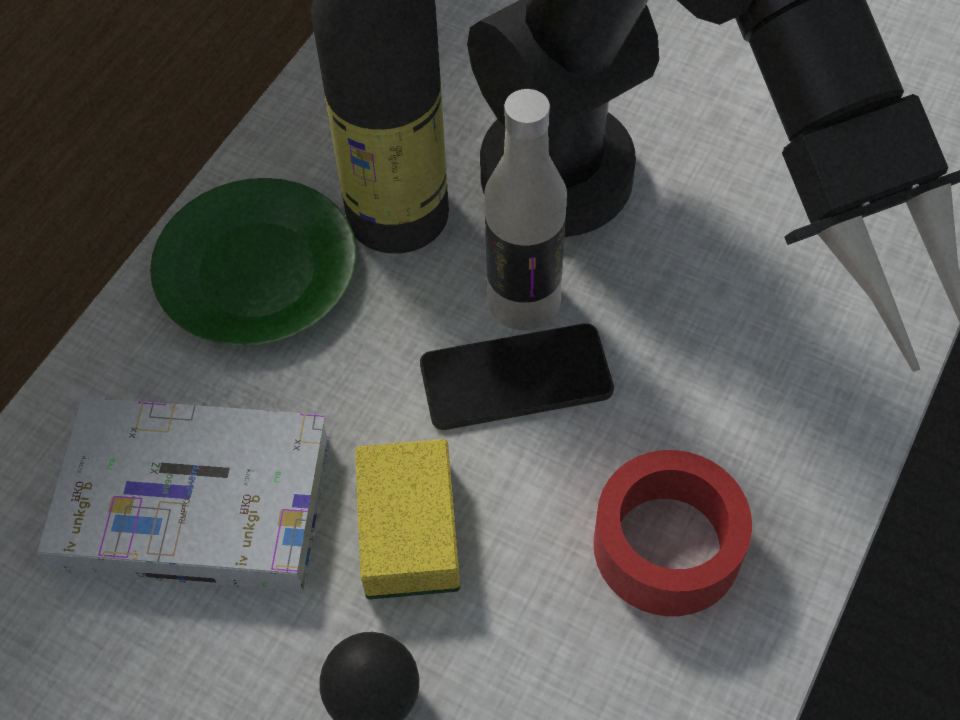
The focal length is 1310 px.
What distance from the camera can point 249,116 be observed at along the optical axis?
118.4 cm

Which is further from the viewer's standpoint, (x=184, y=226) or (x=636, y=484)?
(x=184, y=226)

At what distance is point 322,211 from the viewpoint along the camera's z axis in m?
1.107

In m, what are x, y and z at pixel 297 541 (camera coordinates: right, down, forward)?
(-0.129, 0.128, 0.929)

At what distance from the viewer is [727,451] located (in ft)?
3.275

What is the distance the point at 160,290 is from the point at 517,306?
29.1 centimetres

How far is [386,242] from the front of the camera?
1.089 metres

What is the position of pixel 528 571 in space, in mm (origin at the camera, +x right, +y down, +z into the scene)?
(35, 153, 951)

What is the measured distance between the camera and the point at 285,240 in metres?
1.106

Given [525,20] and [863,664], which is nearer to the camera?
[525,20]

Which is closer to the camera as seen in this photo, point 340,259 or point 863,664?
point 340,259

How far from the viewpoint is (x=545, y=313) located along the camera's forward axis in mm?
1047

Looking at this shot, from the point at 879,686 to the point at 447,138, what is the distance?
106.3 centimetres

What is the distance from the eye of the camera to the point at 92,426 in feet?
3.218

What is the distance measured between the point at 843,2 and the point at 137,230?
3.183 ft

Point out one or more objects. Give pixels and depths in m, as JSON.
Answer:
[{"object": "phone", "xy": [515, 376], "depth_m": 1.027}]

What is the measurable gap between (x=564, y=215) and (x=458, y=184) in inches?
7.79

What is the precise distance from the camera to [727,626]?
92.6 centimetres
